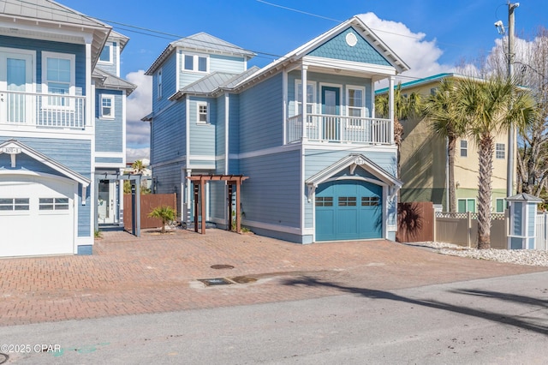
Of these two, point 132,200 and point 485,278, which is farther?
point 132,200

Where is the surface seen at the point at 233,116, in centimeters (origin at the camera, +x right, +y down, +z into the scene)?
(-203, -326, 2297)

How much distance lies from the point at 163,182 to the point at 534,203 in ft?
66.0

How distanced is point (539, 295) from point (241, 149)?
50.6 feet

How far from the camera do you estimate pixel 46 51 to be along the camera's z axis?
1483cm

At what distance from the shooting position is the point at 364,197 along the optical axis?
18734mm

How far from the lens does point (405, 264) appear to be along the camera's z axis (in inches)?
572

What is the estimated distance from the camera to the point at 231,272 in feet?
41.5

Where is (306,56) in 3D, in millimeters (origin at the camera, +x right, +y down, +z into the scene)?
(1218, -4759, 17500)

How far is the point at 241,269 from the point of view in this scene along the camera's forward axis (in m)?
13.2

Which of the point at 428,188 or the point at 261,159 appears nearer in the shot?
the point at 261,159

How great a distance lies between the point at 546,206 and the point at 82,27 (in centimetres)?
2556

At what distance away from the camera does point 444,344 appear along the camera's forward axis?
649cm

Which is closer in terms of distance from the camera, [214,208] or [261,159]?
[261,159]

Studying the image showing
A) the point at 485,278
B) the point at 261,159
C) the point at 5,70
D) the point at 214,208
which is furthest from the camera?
the point at 214,208

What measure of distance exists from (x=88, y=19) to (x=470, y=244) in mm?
16904

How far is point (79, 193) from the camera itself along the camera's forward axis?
46.9 ft

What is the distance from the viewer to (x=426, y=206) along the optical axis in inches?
834

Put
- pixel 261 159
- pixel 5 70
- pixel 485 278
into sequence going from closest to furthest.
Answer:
pixel 485 278, pixel 5 70, pixel 261 159

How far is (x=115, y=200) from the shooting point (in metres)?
24.4

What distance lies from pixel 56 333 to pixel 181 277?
5.12m

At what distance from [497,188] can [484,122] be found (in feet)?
40.0

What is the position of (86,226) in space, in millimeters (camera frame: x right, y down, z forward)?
(-5808, 1369, 14320)
